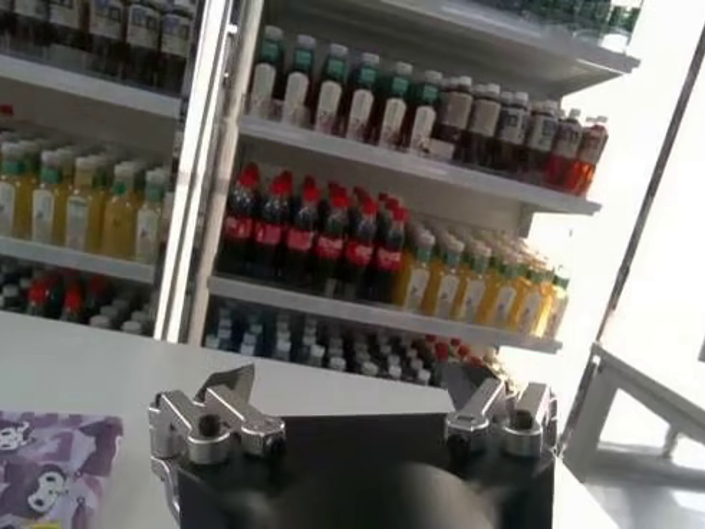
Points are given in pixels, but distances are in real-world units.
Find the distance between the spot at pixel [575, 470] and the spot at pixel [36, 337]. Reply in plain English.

Between the spot at pixel [575, 470] and the spot at pixel [36, 337], the distance is 1115mm.

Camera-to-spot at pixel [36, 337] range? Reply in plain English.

From the viewpoint of this photo, the spot at pixel [36, 337] is 473mm away.

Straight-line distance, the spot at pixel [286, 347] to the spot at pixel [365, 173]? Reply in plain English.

The spot at pixel [286, 347] and the spot at pixel [365, 173] sit about 583mm from each other.

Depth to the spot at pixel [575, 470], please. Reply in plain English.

The range from the camera to the spot at pixel [575, 470] is 1096mm.

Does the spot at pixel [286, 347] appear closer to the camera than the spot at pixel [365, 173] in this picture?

yes

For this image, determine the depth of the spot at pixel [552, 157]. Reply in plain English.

From the viewpoint of this photo, the spot at pixel [552, 157] is 1172mm away.

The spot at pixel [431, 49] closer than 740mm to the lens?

no

